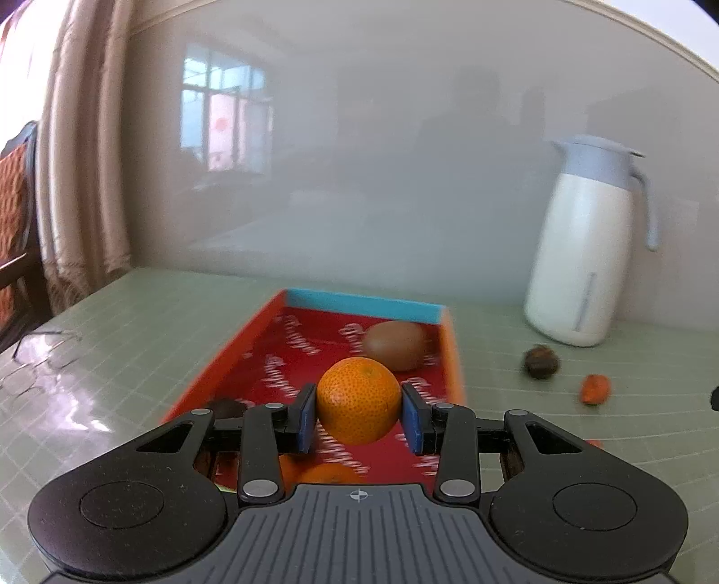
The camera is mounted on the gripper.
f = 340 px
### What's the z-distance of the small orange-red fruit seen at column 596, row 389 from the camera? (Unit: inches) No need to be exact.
10 inches from the camera.

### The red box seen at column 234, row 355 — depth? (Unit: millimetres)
Roughly 248 millimetres.

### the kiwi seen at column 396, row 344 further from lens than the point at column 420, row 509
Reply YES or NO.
YES

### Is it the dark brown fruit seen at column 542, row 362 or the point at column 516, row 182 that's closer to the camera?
The dark brown fruit seen at column 542, row 362 is closest.

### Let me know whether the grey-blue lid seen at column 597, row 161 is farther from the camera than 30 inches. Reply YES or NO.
NO

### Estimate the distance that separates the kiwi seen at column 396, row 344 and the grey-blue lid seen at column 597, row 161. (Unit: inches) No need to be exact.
That's roughly 13 inches.

